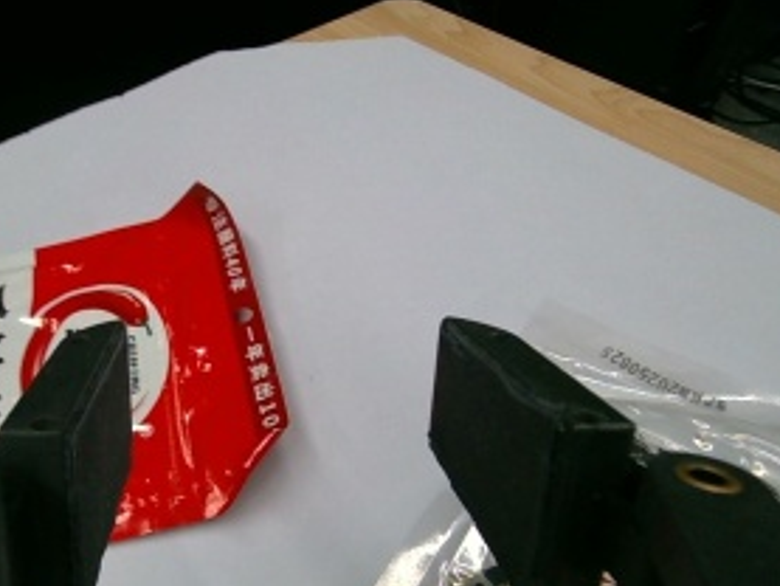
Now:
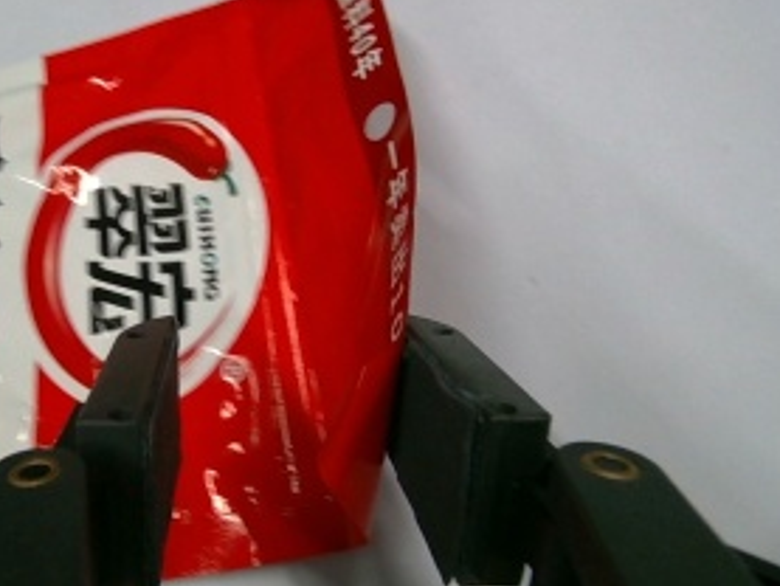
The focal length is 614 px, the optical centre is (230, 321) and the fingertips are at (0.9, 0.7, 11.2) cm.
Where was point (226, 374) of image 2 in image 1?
[142, 432]
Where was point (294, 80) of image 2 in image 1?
[189, 273]
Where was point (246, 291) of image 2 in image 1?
[155, 388]
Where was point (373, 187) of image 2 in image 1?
[236, 341]
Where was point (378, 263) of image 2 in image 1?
[243, 385]
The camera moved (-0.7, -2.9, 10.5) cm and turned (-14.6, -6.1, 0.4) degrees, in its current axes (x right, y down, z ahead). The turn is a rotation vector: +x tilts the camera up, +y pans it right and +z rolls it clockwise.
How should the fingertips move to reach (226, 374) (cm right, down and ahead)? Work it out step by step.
Same point in image 1: (142, 432)
Lens distortion: small
Corrected for the turn = (142, 432) rotated by (14.6, 6.1, -0.4) degrees = (209, 274)
Shift in y = 274 - 374 = -100 px
Pixels from centre = 274 - 321 = -47 px
Depth = (focal length * move down - pixels from centre * move ahead) / shift = (614 * (-2.9) - (-47) * 10.5) / (-100) = (-1780.6 - (-493.5)) / (-100) = -1287.1 / (-100) = 12.9 cm
Right of the camera = (x - centre x) * depth / focal length = (226 - 230) * 12.9 / 614 = -0.1 cm
Down from the camera = (y - centre y) * depth / focal length = (374 - 321) * 12.9 / 614 = 1.1 cm
Offset = (right, down, depth) - fingertips = (-0.1, 1.1, 12.9) - (0.9, 0.7, 11.2) = (-1.0, 0.4, 1.7) cm
Between the fingers? maybe
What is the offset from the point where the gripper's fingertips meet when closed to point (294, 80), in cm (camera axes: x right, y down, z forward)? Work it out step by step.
Same point in image 1: (189, 273)
Lens distortion: small
Corrected for the turn = (189, 273) rotated by (14.6, 6.1, -0.4) degrees = (253, 109)
Shift in x = 253 - 294 = -41 px
Pixels from centre = 253 - 230 = 23 px
Depth = (focal length * move right - pixels from centre * move ahead) / shift = (614 * (-0.7) - 23 * 10.5) / (-41) = (-429.8 - 241.5) / (-41) = -671.3 / (-41) = 16.4 cm
Right of the camera = (x - centre x) * depth / focal length = (294 - 230) * 16.4 / 614 = 1.7 cm
Down from the camera = (y - centre y) * depth / focal length = (80 - 321) * 16.4 / 614 = -6.4 cm
Offset = (right, down, depth) - fingertips = (1.7, -6.4, 16.4) - (0.9, 0.7, 11.2) = (0.8, -7.1, 5.2) cm
Between the fingers? no
